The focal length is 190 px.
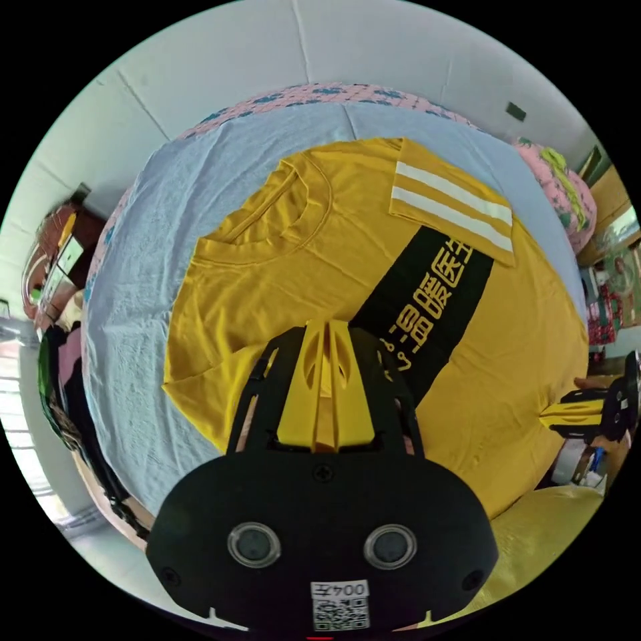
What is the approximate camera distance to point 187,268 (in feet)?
0.76

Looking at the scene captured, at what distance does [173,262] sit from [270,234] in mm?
168

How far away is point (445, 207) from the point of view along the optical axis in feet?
0.69

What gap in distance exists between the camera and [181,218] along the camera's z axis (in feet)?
0.79

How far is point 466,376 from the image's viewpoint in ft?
0.61

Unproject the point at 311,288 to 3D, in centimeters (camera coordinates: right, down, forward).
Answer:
(-1.1, -4.3, 20.8)

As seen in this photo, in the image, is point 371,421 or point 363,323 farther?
point 363,323

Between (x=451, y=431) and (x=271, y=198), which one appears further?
(x=271, y=198)

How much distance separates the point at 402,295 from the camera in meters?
0.20

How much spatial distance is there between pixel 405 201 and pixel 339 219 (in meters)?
0.10

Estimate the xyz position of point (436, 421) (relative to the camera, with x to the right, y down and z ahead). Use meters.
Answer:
(0.135, 0.112, 0.181)

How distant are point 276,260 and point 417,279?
16.9cm

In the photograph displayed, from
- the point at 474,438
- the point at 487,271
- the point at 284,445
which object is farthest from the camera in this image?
the point at 487,271

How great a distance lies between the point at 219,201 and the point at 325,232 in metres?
0.19

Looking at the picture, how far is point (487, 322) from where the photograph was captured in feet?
0.62

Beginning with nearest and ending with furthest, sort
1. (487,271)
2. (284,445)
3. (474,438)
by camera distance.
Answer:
1. (284,445)
2. (474,438)
3. (487,271)

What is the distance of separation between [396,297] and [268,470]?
0.20 m

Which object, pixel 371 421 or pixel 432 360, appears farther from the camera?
pixel 432 360

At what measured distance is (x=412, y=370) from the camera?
0.19 metres

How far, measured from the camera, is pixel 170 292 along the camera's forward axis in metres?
0.22

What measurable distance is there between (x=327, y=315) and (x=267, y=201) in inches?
7.35

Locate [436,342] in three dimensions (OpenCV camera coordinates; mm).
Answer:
(131, 19, 192)

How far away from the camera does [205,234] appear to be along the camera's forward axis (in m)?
0.23
